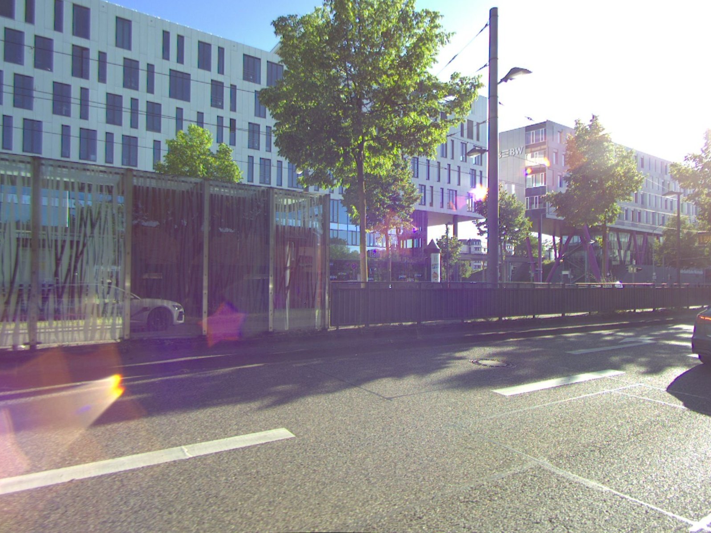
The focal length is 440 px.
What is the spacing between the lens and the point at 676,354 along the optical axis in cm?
730

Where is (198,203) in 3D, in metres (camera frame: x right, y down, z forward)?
(-2.68, -1.03, 7.33)

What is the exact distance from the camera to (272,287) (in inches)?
323

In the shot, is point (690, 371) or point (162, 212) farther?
point (690, 371)

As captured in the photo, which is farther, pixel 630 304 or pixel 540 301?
pixel 630 304

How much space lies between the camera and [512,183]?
80819 millimetres

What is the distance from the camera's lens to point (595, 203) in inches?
580

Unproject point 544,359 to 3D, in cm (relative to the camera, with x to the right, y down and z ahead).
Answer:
(333, 159, 796)

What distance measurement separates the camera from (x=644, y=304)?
16.2m

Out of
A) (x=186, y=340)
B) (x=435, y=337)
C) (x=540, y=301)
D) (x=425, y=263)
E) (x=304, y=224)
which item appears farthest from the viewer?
(x=425, y=263)

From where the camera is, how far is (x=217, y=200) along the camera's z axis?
7.58m

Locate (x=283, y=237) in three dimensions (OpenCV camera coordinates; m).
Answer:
(-1.38, -0.54, 8.29)

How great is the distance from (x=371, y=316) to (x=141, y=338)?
14.7ft

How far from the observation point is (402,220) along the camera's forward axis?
2398cm

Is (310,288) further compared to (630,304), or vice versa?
(630,304)

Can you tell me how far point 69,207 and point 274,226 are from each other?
11.0 ft

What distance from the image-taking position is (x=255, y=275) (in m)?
7.98

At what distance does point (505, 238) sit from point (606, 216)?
15.0 meters

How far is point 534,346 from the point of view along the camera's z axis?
9.32 meters

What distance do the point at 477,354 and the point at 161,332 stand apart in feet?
18.4

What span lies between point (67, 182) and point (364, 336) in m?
6.15

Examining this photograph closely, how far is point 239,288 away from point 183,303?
1008mm

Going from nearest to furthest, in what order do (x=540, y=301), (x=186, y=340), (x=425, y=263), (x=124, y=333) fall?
(x=124, y=333) → (x=186, y=340) → (x=540, y=301) → (x=425, y=263)
